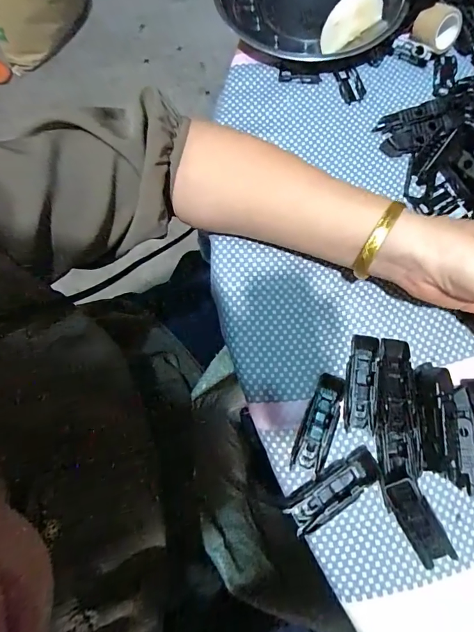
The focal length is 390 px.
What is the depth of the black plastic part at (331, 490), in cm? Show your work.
Endpoints: (293, 520), (375, 458)
True size ≈ 6.8 cm
Size in pixels = √((375 − 293)² + (520 − 458)²) = 103 px
Distance from the camera = focal length × true size ÷ size in pixels = 390 × 6.8 ÷ 103 = 25.7 cm
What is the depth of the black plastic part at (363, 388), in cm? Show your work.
Endpoints: (364, 336), (355, 429)
True size ≈ 6.8 cm
Size in pixels = √((364 − 355)² + (429 − 336)²) = 93 px
Distance from the camera = focal length × true size ÷ size in pixels = 390 × 6.8 ÷ 93 = 28.5 cm
